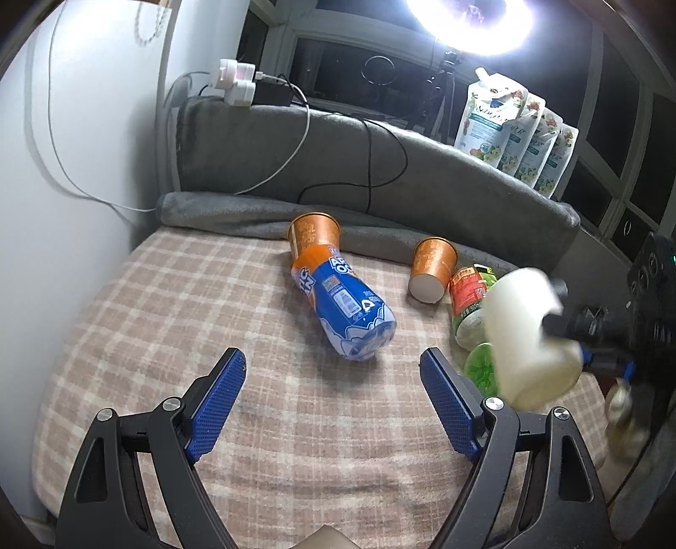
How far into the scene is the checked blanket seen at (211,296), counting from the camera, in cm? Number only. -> 28.1
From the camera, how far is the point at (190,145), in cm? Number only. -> 34.2
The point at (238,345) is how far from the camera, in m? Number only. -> 0.241
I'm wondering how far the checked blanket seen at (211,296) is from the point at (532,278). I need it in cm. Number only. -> 33.5
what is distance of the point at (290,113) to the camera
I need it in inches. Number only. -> 12.7
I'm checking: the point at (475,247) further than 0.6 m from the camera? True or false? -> false
